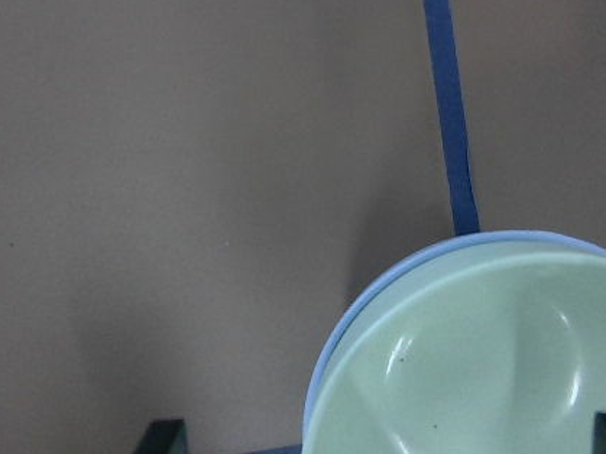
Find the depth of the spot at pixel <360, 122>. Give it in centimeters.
26 centimeters
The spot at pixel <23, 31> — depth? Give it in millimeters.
264 millimeters
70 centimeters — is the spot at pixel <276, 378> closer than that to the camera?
yes
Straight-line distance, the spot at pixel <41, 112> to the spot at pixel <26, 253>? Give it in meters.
0.06 meters
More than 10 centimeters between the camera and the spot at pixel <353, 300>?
yes
